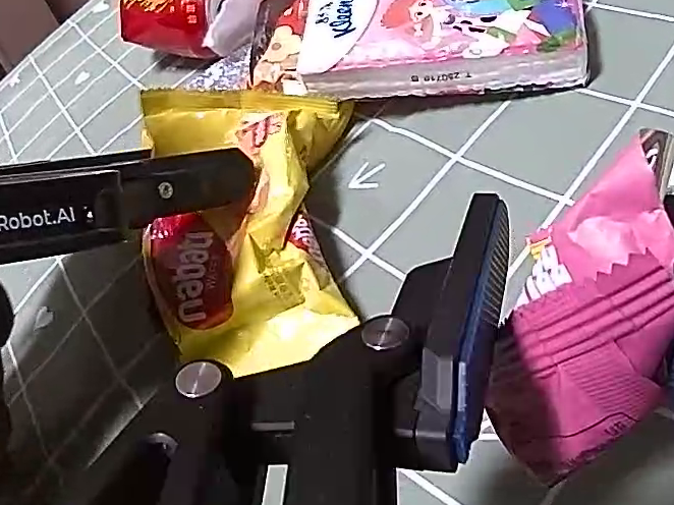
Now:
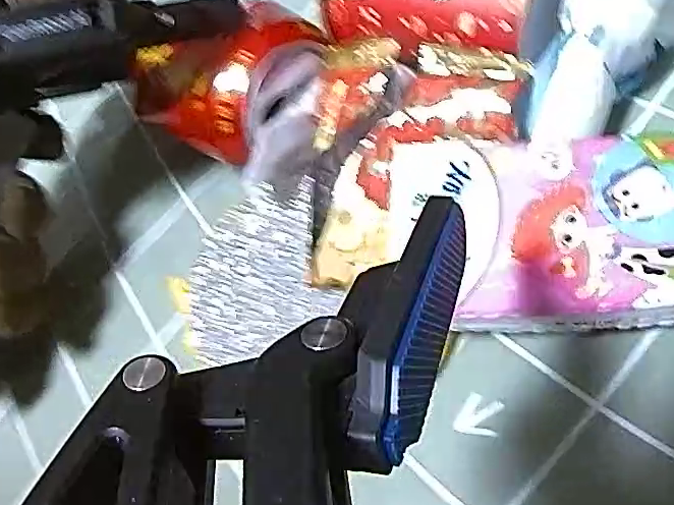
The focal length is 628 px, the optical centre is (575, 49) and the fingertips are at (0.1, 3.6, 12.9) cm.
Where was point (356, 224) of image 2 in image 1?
[284, 49]
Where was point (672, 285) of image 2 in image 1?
[489, 39]
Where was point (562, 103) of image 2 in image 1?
out of view
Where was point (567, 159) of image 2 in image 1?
out of view
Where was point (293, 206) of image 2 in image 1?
[238, 64]
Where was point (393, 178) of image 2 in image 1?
[309, 11]
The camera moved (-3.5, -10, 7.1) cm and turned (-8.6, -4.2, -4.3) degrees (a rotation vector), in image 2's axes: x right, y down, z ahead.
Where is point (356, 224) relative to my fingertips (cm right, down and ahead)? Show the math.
In image 1: (284, 49)
Lens distortion: noticeable, but triangulation still works here
Corrected for the turn = (284, 49) rotated by (8.6, 4.2, 4.3) degrees = (339, -64)
Parallax in y = -64 - 224 = -288 px
Pixels from centre = -64 - 49 = -113 px
Depth = (focal length * move down - pixels from centre * move ahead) / parallax = (628 * (-10) - (-113) * 7.1) / (-288) = (-6280 - (-802.3)) / (-288) = -5477.7 / (-288) = 19.0 cm
Right of the camera ≈ -7.1 cm
Down from the camera ≈ 5.7 cm
Offset = (right, down, depth) - fingertips = (-7.1, 5.7, 19.0) - (0.1, 3.6, 12.9) = (-7.2, 2.1, 6.1) cm
Between the fingers? no
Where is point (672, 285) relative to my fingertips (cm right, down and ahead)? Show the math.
In image 1: (489, 39)
Lens distortion: noticeable, but triangulation still works here
Corrected for the turn = (489, 39) rotated by (8.6, 4.2, 4.3) degrees = (539, -61)
Parallax in y = -61 - 285 = -346 px
Pixels from centre = -61 - 49 = -110 px
Depth = (focal length * move down - pixels from centre * move ahead) / parallax = (628 * (-10) - (-110) * 7.1) / (-346) = (-6280 - (-781)) / (-346) = -5499 / (-346) = 15.9 cm
Right of the camera ≈ 2.6 cm
Down from the camera ≈ 6.3 cm
Offset = (right, down, depth) - fingertips = (2.6, 6.3, 15.9) - (0.1, 3.6, 12.9) = (2.5, 2.7, 3.0) cm
Between the fingers? no
